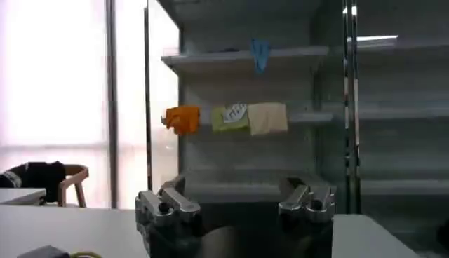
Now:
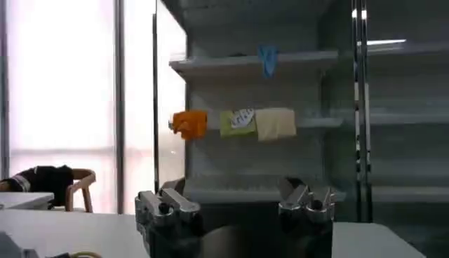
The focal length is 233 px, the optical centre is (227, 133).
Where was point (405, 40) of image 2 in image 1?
[397, 36]
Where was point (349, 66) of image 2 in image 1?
[339, 61]
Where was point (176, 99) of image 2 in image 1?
[169, 93]
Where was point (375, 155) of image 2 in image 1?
[365, 150]
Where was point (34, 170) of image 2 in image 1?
[25, 166]
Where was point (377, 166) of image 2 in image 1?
[366, 160]
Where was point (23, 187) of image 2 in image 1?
[14, 183]
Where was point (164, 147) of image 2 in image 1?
[158, 142]
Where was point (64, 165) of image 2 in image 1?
[57, 161]
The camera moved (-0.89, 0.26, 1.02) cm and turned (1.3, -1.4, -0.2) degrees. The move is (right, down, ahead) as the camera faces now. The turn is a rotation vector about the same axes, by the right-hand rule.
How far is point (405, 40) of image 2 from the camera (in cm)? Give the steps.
Match in image 1: (397, 36)
Lens distortion: small
Without the rotation = (397, 36) rotated by (-1.3, 1.4, 0.2) degrees = (405, 41)
Disparity in y = 41 - 40 = 1 px, too small to triangulate
Depth ≈ 120.9 cm
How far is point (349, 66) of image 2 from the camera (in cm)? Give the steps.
Match in image 1: (339, 61)
Lens distortion: small
Without the rotation = (339, 61) rotated by (-1.3, 1.4, 0.2) degrees = (346, 66)
Disparity in x = 346 - 349 = -3 px, too small to triangulate
Depth ≈ 105.7 cm
